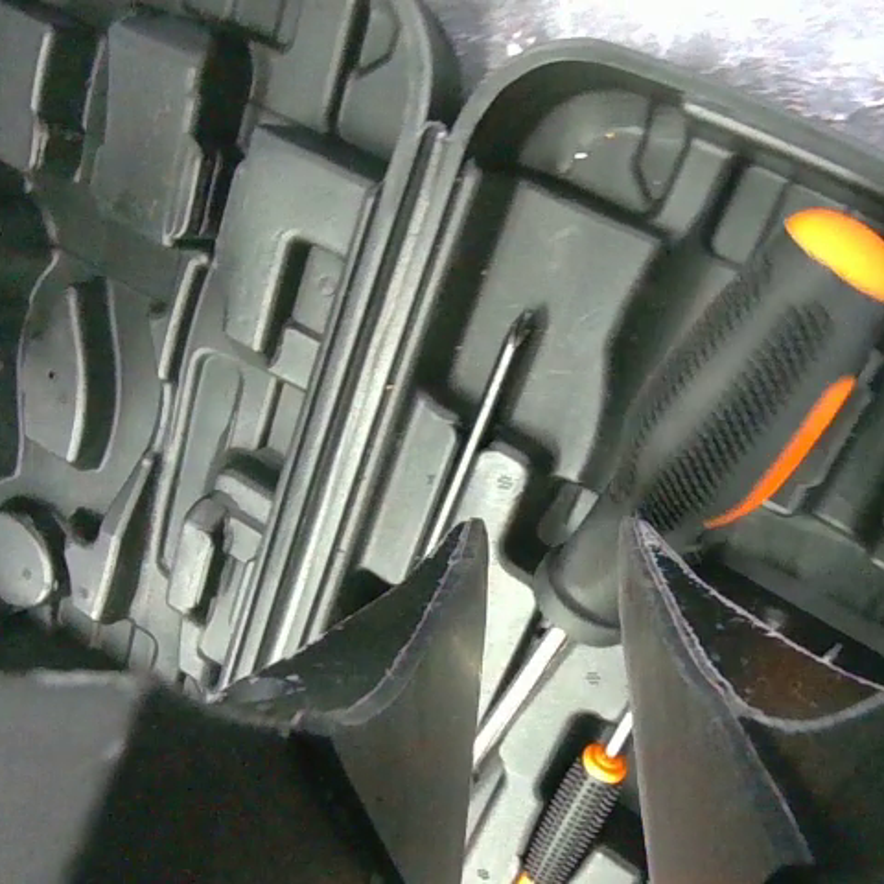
Prompt: Want the case located at (245, 247) closer to the image centre? Push it from which side, left or right?
Response: Left.

Prompt: If you kept only the pixel columns with index below width / 2, would the part of the case located at (245, 247) still be visible?
Response: Yes.

